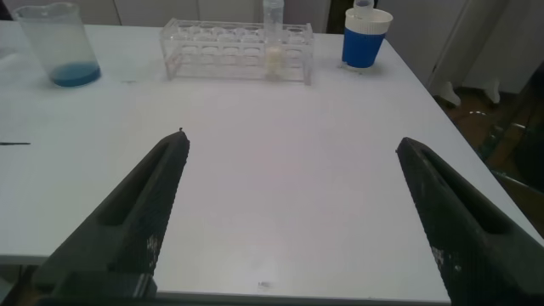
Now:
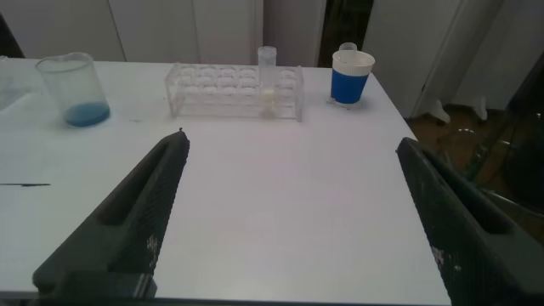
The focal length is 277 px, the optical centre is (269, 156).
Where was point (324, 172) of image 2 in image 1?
[336, 136]
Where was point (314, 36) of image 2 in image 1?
[321, 10]
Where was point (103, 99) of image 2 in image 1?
[93, 58]
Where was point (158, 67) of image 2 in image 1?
[155, 31]
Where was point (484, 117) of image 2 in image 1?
[496, 101]
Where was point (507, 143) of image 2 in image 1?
[522, 126]
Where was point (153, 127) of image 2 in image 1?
[147, 89]
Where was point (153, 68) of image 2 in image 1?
[149, 31]
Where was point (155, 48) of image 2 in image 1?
[154, 23]
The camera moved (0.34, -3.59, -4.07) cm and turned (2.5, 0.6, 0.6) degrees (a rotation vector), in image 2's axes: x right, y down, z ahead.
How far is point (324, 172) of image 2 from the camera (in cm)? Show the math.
In image 1: (336, 136)
Lens distortion: small
Without the rotation = (336, 136) rotated by (-2.5, -0.6, -0.6) degrees = (333, 147)
Disparity in y = 147 - 172 = -25 px
Pixels from centre = 147 - 156 = -9 px
Depth = (focal length · move down - pixels from centre · move ahead) / disparity = (277 · (-3.59) - (-9) · (-4.07)) / (-25) = (-994.43 - 36.63) / (-25) = -1031.06 / (-25) = 41.2 cm
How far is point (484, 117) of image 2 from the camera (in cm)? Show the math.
In image 1: (496, 101)
Lens distortion: small
Without the rotation = (496, 101) rotated by (-2.5, -0.6, -0.6) degrees = (489, 112)
Disparity in x = 489 - 484 = 5 px, too small to triangulate
Estimated depth ≈ 171.8 cm
